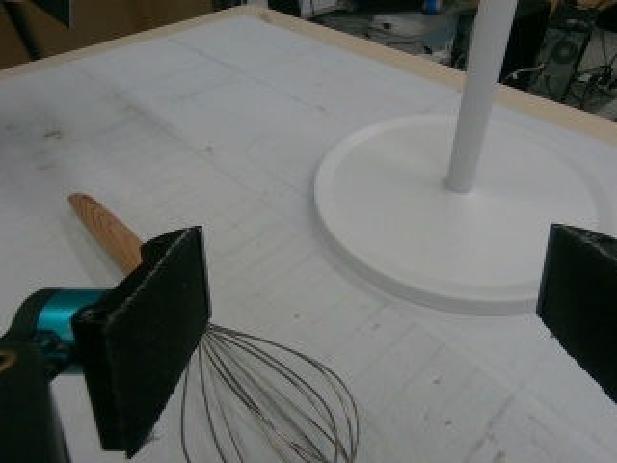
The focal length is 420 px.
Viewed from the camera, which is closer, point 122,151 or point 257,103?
point 122,151

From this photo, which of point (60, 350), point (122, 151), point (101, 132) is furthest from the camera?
point (101, 132)

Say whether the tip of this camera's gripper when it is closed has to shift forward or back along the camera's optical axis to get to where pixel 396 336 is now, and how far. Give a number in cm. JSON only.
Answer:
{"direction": "forward", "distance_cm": 10.9}

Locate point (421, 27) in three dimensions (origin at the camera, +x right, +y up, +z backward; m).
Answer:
(0.661, 1.189, -2.407)

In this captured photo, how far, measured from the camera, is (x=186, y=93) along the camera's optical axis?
45.2 cm

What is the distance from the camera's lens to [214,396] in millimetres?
204

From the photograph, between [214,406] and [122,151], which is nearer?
[214,406]

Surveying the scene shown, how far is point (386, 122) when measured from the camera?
36.3 cm

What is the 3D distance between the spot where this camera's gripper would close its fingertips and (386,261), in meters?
0.138

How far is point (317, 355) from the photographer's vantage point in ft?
0.708

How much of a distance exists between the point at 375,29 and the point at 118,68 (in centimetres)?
223.7

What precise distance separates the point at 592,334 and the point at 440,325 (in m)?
0.148

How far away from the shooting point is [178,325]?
0.274ft

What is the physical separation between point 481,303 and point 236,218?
170 mm

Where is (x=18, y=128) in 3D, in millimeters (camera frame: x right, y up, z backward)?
(-279, 99, -415)

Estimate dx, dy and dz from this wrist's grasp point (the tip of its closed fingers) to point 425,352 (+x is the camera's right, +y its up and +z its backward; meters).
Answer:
(0.046, -0.056, -0.101)

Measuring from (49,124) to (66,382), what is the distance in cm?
30.1

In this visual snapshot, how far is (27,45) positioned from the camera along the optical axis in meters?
1.572

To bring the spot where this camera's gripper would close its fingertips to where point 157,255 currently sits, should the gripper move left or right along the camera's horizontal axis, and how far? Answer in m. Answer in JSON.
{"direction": "left", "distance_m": 0.043}

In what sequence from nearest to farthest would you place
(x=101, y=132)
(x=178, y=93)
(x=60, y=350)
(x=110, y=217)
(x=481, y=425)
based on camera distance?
1. (x=60, y=350)
2. (x=481, y=425)
3. (x=110, y=217)
4. (x=101, y=132)
5. (x=178, y=93)

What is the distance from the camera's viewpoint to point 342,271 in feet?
0.842

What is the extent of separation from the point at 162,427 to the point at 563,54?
1743mm

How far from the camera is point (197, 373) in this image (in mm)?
214

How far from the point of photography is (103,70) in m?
0.511

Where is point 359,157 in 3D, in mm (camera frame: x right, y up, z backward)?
(40, 58, -327)

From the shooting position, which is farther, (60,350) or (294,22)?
(294,22)

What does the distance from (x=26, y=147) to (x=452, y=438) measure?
1.358 ft
